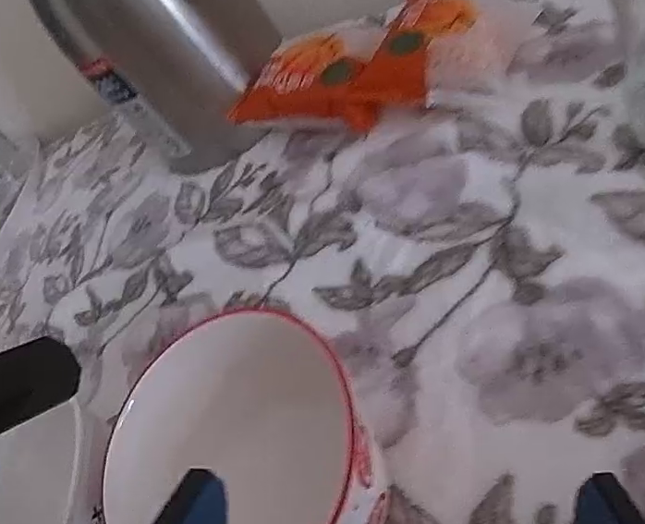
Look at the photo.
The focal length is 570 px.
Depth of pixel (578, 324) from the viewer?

20.4 centimetres.

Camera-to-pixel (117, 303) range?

36.8 centimetres.

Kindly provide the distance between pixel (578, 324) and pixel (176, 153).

29.6 centimetres.

